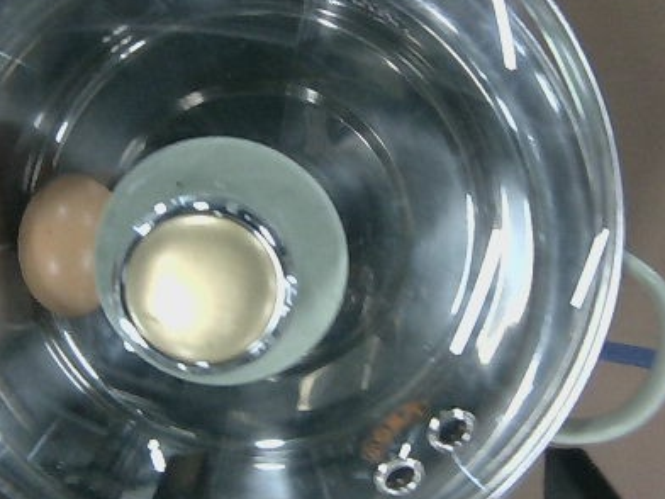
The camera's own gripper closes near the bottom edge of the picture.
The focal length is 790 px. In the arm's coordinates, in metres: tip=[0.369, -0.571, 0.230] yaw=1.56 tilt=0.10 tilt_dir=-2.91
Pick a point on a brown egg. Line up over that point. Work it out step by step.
Brown egg: at (58, 233)
Spot straight below the gripper: (355, 329)
Error right in the image ≈ -0.117 m
Error up in the image ≈ 0.046 m
Image right, in the arm's axes = (cos(yaw), sin(yaw)) = (cos(1.56), sin(1.56)) = (0.011, 1.000)
Image up, in the arm's axes = (-sin(yaw), cos(yaw)) = (-1.000, 0.011)
Move = error right · image right + error up · image up = -0.117 · (0.011, 1.000) + 0.046 · (-1.000, 0.011) = (-0.047, -0.116) m
Target = tip + move = (0.369, -0.571) + (-0.047, -0.116) = (0.322, -0.687) m
Distance to move = √((-0.047)² + (-0.116)²) = 0.125 m
Already lined up (within 0.02 m)? 0.125 ≥ 0.02, so no
